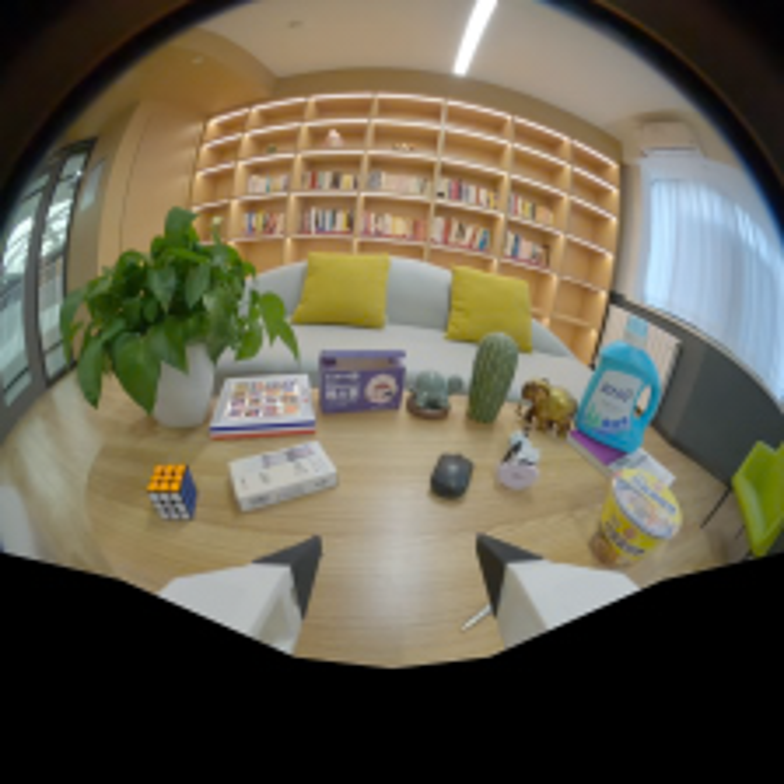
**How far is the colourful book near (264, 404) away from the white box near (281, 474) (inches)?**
About 7.7 inches apart.

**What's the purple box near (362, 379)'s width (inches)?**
The purple box near (362, 379): about 6.3 inches.

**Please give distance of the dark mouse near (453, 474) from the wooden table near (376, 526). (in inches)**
roughly 5.2 inches

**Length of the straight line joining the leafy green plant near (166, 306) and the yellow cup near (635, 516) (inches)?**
I get 24.3 inches.

